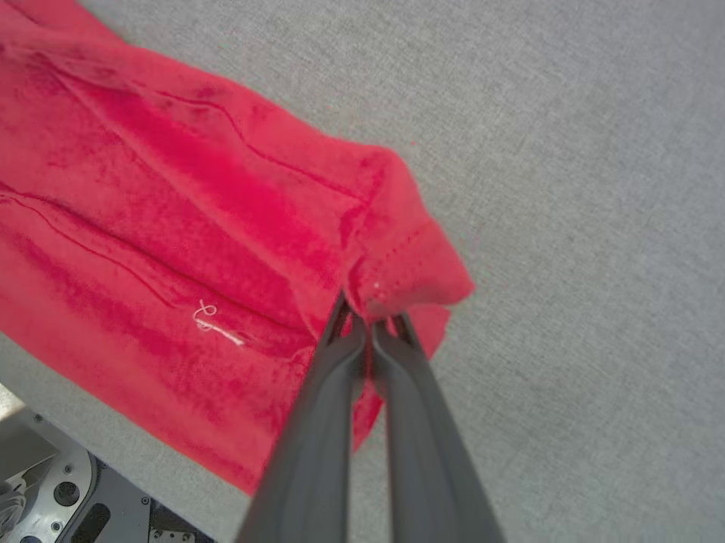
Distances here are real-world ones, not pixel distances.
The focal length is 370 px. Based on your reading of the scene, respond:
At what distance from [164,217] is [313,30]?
11.9 cm

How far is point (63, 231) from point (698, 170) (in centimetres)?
32.9

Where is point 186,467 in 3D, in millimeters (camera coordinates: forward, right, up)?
(192, -92, -103)

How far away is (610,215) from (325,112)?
153 mm

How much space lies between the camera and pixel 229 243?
0.587ft

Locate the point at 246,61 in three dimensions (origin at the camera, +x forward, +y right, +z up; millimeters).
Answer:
(181, -58, 105)

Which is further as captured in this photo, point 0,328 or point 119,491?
point 119,491

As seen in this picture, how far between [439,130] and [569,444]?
0.169 meters

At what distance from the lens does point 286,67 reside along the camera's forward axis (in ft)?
0.596

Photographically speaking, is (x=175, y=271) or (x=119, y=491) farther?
(x=119, y=491)

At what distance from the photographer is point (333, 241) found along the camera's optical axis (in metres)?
0.172

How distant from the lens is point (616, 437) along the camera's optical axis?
0.184 meters

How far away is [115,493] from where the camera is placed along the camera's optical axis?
386 mm

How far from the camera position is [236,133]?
0.575 ft

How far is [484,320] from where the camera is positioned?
0.182 metres

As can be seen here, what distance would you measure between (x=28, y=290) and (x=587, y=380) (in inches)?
11.11

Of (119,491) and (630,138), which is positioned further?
(119,491)

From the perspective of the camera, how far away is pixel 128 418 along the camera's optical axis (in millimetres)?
186

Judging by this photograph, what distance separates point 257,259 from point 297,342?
0.145 feet

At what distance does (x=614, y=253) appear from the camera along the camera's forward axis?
0.186 meters

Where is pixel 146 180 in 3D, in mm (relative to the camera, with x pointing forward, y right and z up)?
(181, -107, 45)
